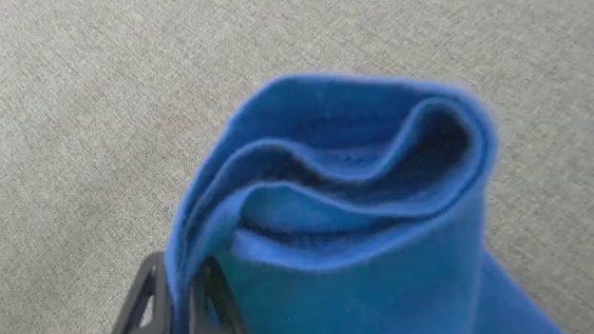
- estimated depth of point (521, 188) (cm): 19.7
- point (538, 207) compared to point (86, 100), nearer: point (538, 207)
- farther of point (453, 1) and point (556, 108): point (453, 1)
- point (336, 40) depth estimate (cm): 26.1
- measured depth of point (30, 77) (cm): 29.5
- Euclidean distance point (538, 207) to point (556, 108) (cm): 4.8
